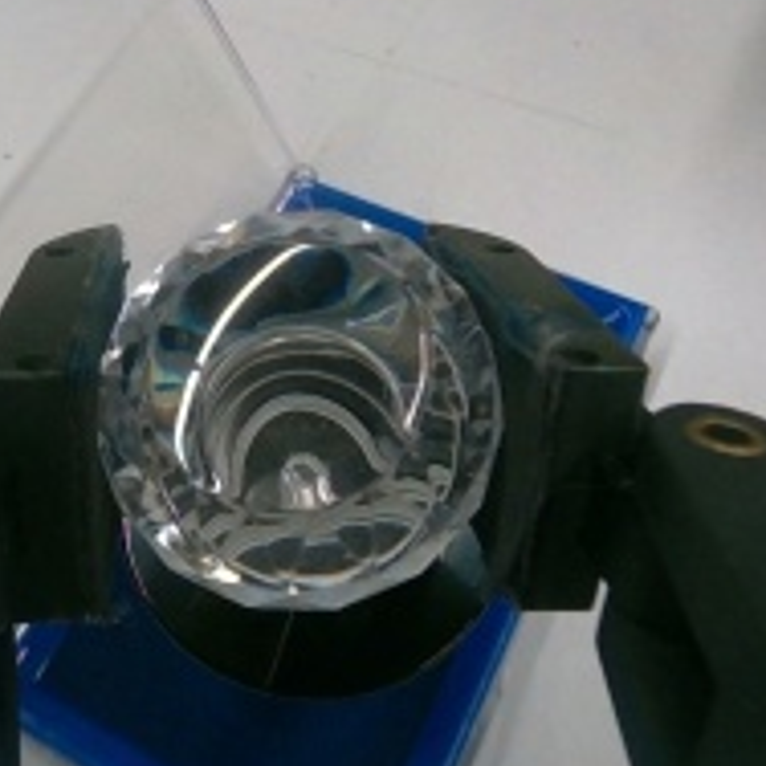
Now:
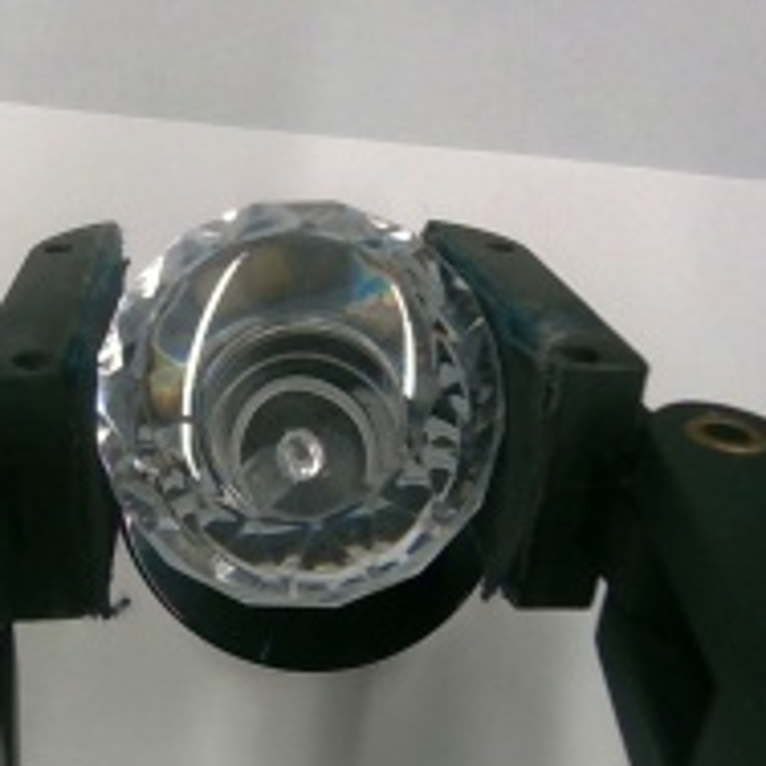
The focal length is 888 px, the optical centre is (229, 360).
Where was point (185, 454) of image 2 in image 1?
moved
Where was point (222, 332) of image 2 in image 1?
moved
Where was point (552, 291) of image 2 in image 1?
on the gripper
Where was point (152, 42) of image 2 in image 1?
out of view
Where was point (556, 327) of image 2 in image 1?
on the gripper
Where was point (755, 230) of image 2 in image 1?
out of view
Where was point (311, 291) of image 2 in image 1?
moved
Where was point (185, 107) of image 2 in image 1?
out of view
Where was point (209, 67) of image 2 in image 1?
out of view
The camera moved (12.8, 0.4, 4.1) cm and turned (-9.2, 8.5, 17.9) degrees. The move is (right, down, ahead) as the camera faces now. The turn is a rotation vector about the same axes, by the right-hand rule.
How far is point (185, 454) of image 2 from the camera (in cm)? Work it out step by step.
In image 1: it moved, so can't triangulate
Depth ~ 8.7 cm
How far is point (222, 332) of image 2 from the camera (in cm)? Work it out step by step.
In image 1: it moved, so can't triangulate
Depth ~ 9.4 cm
